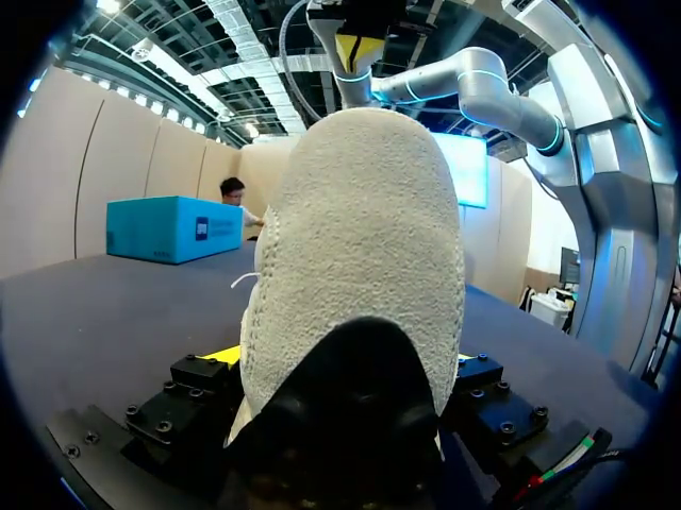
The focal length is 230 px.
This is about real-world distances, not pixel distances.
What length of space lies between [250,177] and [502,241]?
312.1cm

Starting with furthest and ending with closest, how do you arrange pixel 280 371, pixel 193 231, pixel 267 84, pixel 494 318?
1. pixel 267 84
2. pixel 193 231
3. pixel 494 318
4. pixel 280 371

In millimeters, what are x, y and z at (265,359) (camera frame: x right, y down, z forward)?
(-19, 27, 54)

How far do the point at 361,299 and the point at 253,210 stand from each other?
2708 mm

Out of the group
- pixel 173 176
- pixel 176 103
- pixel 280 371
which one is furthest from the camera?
pixel 176 103

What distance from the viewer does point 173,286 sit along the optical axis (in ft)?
0.843

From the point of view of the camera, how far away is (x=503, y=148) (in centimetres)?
305.3

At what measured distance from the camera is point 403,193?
0.185 ft

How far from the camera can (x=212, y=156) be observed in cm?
217.4

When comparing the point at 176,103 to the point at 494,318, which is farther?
the point at 176,103

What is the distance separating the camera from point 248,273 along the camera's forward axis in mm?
389

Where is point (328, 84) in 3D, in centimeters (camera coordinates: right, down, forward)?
(-17.2, -305.2, 302.1)

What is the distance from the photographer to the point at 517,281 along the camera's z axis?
228.7cm

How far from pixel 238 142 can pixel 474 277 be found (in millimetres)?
6024

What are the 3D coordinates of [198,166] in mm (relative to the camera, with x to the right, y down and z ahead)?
(-1591, -1074, 2042)

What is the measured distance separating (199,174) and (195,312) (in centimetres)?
261.2

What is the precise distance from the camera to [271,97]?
3.283m

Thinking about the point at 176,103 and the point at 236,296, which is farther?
the point at 176,103

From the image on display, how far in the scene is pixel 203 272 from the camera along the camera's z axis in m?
0.353

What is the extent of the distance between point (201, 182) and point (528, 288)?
13.711 ft

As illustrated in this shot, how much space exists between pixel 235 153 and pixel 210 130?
10.998 feet

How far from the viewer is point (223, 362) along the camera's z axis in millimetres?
70

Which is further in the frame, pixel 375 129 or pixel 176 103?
pixel 176 103
